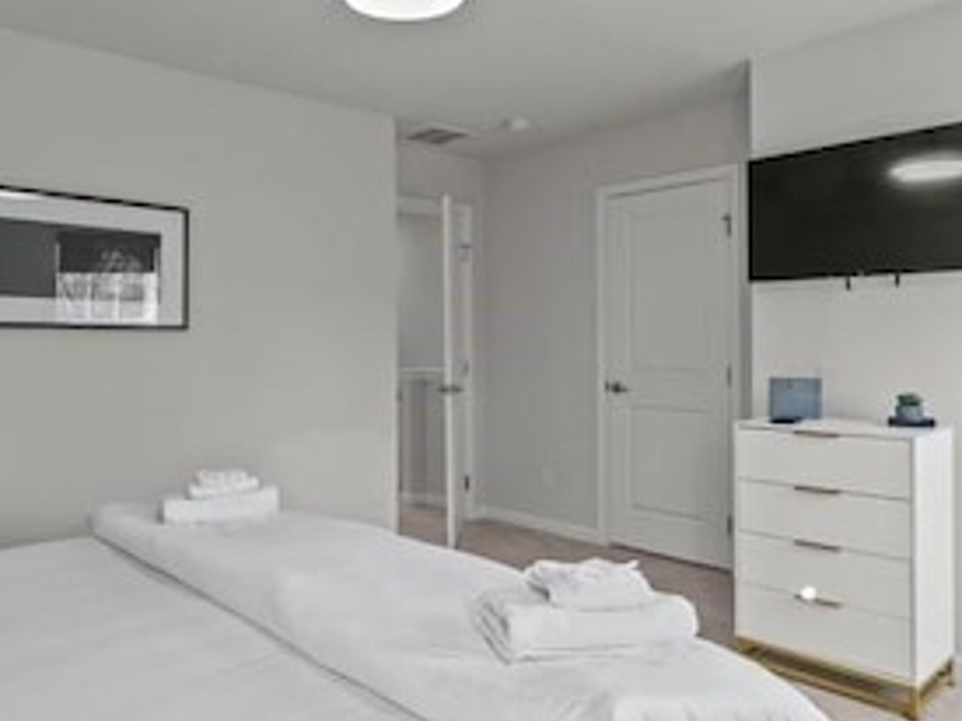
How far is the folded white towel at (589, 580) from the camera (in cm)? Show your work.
Opposite edges: (526, 583), (650, 583)
Real size ≈ 21.7 cm
Apparent size = 650 - 526 = 124 px
Focal length ≈ 880 px
Depth = focal length · real size / apparent size = 880 · 21.7 / 124 = 154.0 cm
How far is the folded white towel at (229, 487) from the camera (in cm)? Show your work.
Opposite edges: (185, 492), (264, 484)
Real size ≈ 23.3 cm
Apparent size = √((264 - 185)² + (492 - 484)²) = 79 px
Depth = focal length · real size / apparent size = 880 · 23.3 / 79 = 259.5 cm
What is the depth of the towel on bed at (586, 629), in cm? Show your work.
Opposite edges: (477, 625), (698, 625)
Real size ≈ 37.0 cm
Apparent size = 698 - 477 = 221 px
Depth = focal length · real size / apparent size = 880 · 37.0 / 221 = 147.3 cm
